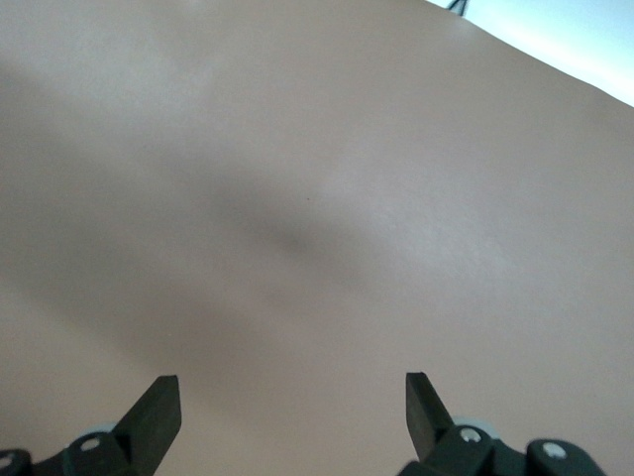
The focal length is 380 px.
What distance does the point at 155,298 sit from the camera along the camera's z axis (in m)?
0.55

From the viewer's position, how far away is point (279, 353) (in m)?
0.52

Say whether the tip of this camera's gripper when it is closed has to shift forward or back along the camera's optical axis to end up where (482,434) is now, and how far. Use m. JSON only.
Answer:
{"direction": "back", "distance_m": 0.061}

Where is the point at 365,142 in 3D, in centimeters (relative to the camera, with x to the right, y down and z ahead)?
(5.9, -12.6, 49.7)

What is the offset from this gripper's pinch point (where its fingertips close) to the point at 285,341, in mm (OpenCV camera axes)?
(-35, 79, 359)

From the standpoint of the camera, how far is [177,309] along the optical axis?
1.775ft

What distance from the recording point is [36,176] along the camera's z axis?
1.840ft

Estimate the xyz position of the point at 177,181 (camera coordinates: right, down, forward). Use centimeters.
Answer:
(-19.7, -8.0, 53.3)

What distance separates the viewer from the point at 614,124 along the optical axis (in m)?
0.46

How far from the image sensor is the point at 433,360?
0.50m

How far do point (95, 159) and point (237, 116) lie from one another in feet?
0.72

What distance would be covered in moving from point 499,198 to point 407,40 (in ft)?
0.76

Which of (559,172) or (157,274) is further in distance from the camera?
(157,274)

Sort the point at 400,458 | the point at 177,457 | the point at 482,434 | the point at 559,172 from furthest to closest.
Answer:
the point at 177,457
the point at 400,458
the point at 559,172
the point at 482,434

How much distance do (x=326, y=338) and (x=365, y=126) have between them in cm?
28.4

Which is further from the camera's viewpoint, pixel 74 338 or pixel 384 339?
pixel 74 338

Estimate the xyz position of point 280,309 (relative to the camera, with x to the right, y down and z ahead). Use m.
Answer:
(-0.052, 0.095, 0.522)

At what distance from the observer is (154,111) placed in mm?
533

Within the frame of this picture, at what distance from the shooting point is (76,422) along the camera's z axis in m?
0.57

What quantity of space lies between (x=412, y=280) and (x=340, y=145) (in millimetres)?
199

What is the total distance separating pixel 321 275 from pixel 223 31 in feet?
1.17

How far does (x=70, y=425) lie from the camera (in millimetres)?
570

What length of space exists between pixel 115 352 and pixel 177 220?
0.22m

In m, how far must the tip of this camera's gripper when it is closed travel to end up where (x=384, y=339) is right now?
0.36

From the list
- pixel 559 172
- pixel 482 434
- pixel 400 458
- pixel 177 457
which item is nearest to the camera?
pixel 482 434

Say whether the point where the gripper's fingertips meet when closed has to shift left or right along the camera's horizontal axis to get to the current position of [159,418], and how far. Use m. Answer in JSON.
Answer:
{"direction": "left", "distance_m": 0.044}

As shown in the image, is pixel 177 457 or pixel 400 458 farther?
pixel 177 457
